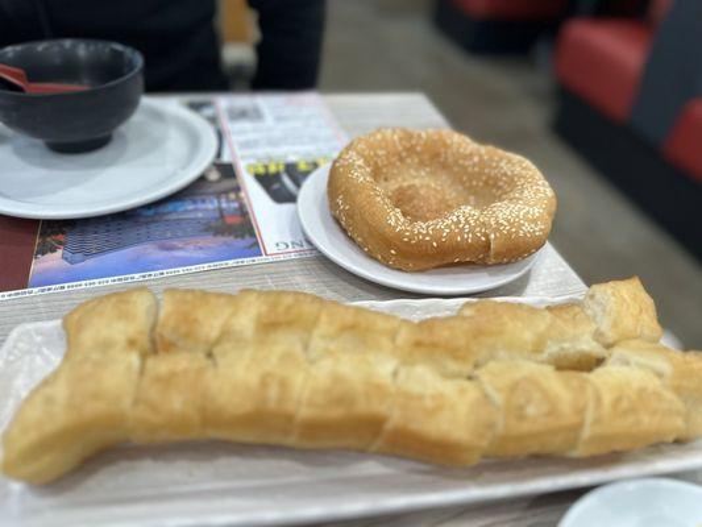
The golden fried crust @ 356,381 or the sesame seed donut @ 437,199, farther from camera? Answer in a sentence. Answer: Between the golden fried crust @ 356,381 and the sesame seed donut @ 437,199, the greater distance from the camera belongs to the sesame seed donut.
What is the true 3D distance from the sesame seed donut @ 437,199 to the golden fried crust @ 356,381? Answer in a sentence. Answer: Taking depth into account, the sesame seed donut @ 437,199 and the golden fried crust @ 356,381 are 16.4 cm apart.
